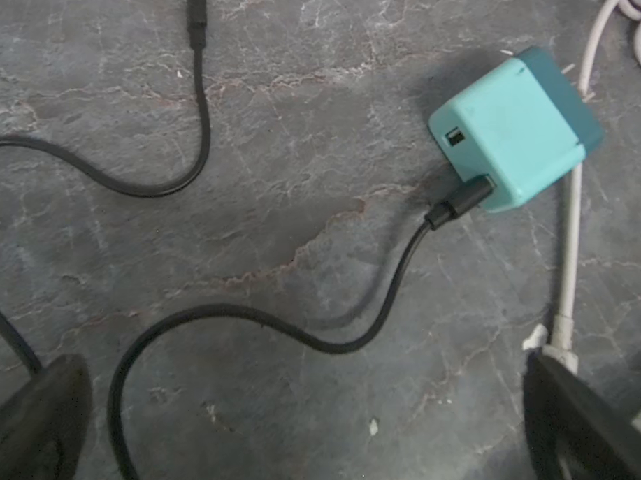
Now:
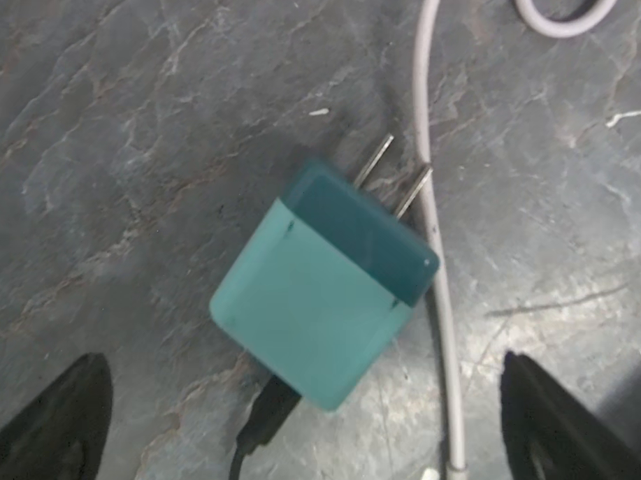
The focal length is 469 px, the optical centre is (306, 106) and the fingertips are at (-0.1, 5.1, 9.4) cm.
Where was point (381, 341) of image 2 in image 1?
[564, 165]
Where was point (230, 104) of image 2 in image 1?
[452, 21]
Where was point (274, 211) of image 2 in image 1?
[508, 62]
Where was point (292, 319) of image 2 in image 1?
[510, 127]
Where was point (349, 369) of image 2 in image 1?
[540, 176]
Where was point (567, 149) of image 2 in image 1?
out of view
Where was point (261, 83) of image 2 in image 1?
[474, 19]
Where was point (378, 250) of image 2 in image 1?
[571, 109]
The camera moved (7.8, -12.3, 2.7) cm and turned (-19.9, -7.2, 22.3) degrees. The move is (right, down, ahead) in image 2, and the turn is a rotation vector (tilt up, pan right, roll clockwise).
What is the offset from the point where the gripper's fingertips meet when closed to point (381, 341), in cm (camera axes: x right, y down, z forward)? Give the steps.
Same point in image 1: (564, 165)
Lens distortion: small
Corrected for the turn = (564, 165) rotated by (19.9, 7.2, -22.3) degrees = (634, -130)
Parallax in y = -130 − 341 = -471 px
Pixels from centre = -130 − 106 = -236 px
Depth = (focal length × move down − pixels from centre × move ahead) / parallax = (469 × (-12.3) − (-236) × 2.7) / (-471) = (-5768.7 − (-637.2)) / (-471) = -5131.5 / (-471) = 10.9 cm
Right of the camera ≈ 1.7 cm
Down from the camera ≈ 5.1 cm
Offset = (right, down, depth) − fingertips = (1.7, 5.1, 10.9) − (-0.1, 5.1, 9.4) = (1.8, 0.0, 1.5) cm
Would the fingertips close on that exact spot? maybe
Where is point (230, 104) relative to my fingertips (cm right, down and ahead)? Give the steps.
Same point in image 1: (452, 21)
Lens distortion: small
Corrected for the turn = (452, 21) rotated by (19.9, 7.2, -22.3) degrees = (460, -249)
Parallax in y = -249 − 104 = -353 px
Pixels from centre = -249 − 106 = -355 px
Depth = (focal length × move down − pixels from centre × move ahead) / parallax = (469 × (-12.3) − (-355) × 2.7) / (-353) = (-5768.7 − (-958.5)) / (-353) = -4810.2 / (-353) = 13.6 cm
Right of the camera = (x − centre x) × depth / focal length = (230 − 306) × 13.6 / 469 = -2.2 cm
Down from the camera = (y − centre y) × depth / focal length = (104 − 106) × 13.6 / 469 = -0.1 cm
Offset = (right, down, depth) − fingertips = (-2.2, -0.1, 13.6) − (-0.1, 5.1, 9.4) = (-2.1, -5.2, 4.2) cm
Would the fingertips close on that exact spot? no
